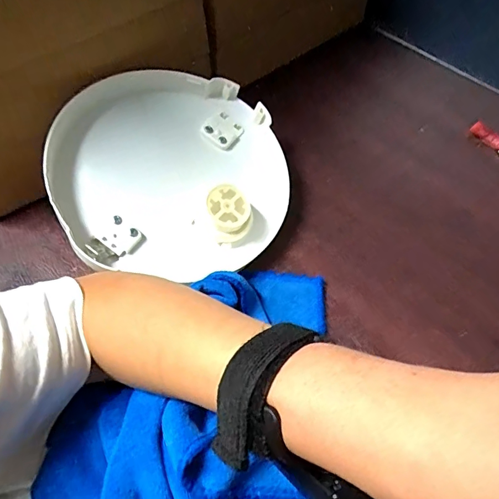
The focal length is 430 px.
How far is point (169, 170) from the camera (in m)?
0.374
